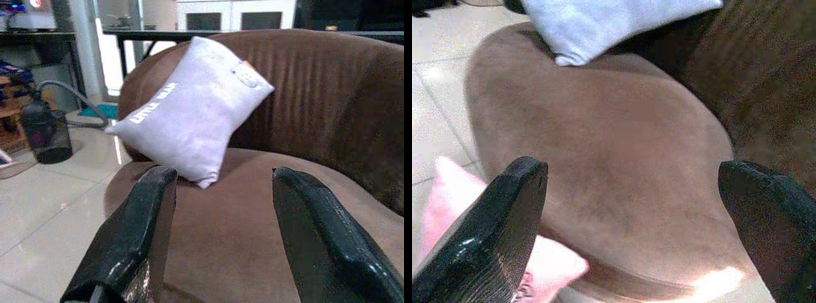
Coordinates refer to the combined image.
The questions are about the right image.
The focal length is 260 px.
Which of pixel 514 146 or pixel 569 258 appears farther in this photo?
pixel 514 146

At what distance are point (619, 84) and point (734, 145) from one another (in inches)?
10.84

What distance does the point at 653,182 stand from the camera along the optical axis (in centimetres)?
39.8

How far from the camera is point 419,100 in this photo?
0.881 meters

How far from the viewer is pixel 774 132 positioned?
0.438 m

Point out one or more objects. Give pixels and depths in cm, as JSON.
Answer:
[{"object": "sofa seat", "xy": [614, 145], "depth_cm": 41.8}]

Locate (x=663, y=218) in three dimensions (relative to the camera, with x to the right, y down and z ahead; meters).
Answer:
(0.071, 0.098, 0.371)

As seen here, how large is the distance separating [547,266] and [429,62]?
1064 millimetres

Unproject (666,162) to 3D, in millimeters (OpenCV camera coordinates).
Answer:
(87, 20, 432)

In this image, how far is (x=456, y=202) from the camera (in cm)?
36.0

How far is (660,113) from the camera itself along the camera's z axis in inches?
20.44

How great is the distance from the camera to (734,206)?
0.096 metres

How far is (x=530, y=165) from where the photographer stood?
8.8 cm

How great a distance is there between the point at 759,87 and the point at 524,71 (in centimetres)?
47.2

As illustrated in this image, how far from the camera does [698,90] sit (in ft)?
2.115

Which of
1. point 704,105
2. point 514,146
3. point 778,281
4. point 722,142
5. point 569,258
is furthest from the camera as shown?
point 704,105

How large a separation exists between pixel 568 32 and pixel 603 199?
0.324 metres
